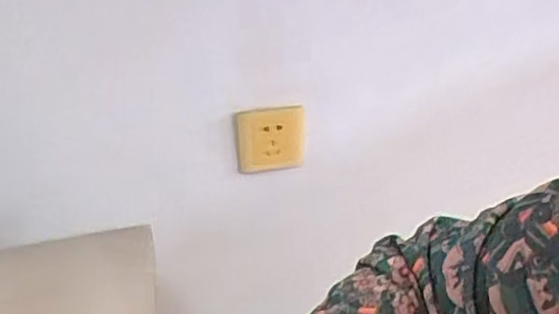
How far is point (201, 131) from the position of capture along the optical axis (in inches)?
30.79

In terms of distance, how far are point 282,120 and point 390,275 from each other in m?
0.463

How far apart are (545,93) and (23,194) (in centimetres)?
72.3

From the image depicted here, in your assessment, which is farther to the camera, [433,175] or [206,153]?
[433,175]

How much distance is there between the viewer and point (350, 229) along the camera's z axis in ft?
3.210

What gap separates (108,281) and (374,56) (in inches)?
17.98

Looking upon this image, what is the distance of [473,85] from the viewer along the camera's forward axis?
34.85 inches

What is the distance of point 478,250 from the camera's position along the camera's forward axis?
330 millimetres

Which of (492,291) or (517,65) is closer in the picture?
(492,291)

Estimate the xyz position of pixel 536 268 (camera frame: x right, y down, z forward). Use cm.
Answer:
(11.8, 5.1, 29.5)

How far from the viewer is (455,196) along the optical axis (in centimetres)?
101.7

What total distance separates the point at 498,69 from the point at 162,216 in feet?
1.620

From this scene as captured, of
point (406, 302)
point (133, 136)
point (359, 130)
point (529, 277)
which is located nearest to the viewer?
point (529, 277)

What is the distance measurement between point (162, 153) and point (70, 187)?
13.3 centimetres

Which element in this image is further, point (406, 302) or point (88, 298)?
point (88, 298)

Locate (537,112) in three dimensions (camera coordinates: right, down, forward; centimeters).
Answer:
(38.1, -6.5, 95.0)

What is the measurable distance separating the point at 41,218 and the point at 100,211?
2.95 inches

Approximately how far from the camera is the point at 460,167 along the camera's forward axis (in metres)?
0.976

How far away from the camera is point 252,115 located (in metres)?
0.796

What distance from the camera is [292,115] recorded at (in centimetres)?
81.6

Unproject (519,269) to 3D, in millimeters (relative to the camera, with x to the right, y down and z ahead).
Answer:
(114, 54, 306)

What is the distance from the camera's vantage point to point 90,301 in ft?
1.514

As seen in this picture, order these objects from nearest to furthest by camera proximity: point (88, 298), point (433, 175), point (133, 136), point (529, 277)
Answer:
point (529, 277)
point (88, 298)
point (133, 136)
point (433, 175)
